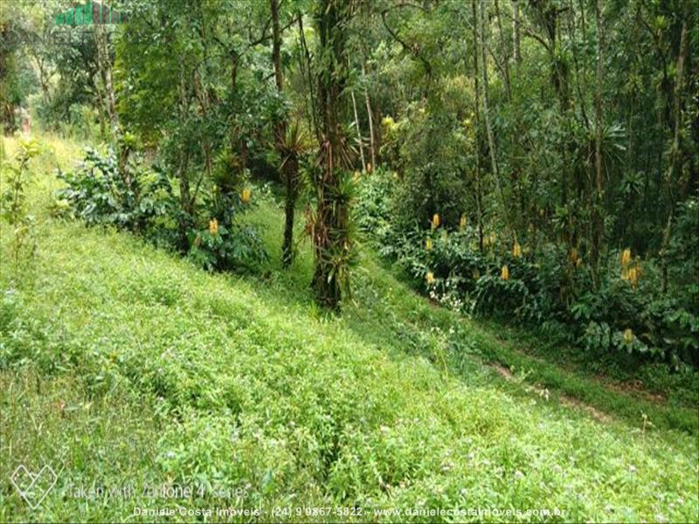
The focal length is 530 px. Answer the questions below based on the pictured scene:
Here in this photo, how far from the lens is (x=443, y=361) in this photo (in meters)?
5.34

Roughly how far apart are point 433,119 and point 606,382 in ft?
17.7

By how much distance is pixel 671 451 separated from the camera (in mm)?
4023

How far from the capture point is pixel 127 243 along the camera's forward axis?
6.06 meters

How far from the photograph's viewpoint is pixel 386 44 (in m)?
11.5

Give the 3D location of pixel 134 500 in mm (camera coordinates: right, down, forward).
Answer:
(-876, 976, 2168)

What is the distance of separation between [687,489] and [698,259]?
4.22 m

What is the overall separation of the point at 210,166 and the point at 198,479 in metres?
5.41

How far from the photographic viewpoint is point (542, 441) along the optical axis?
3.16m

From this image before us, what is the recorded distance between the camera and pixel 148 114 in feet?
24.8

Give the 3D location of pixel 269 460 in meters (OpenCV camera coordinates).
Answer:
(-0.39, 0.97, 2.58)

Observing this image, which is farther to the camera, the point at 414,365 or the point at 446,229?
the point at 446,229

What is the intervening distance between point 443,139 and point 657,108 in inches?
140

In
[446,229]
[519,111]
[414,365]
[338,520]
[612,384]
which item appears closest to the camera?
[338,520]

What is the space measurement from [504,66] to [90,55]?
1182 cm

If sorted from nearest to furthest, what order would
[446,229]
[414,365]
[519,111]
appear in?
1. [414,365]
2. [519,111]
3. [446,229]

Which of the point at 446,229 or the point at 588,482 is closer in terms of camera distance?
the point at 588,482

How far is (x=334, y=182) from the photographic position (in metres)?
6.07

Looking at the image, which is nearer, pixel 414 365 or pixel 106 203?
pixel 414 365

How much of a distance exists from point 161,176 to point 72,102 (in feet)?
34.8

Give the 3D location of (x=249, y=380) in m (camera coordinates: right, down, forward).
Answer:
(-0.66, 0.78, 3.48)

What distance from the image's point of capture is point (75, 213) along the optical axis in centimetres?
664

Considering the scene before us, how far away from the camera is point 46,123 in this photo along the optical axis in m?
15.0
